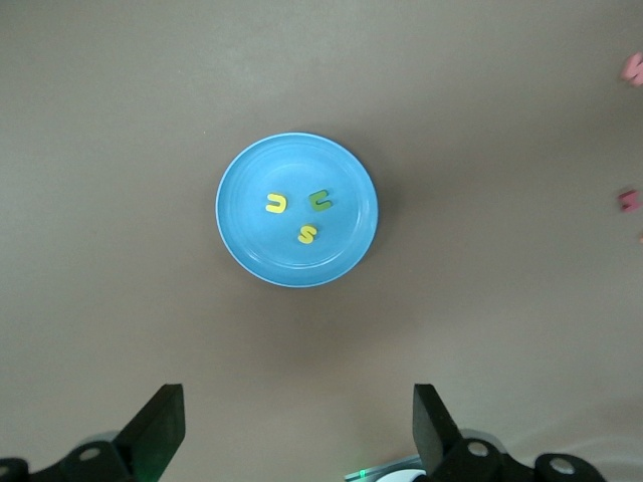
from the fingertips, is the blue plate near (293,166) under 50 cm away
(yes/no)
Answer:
Yes.
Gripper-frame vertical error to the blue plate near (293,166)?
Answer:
Up by 13.1 cm.
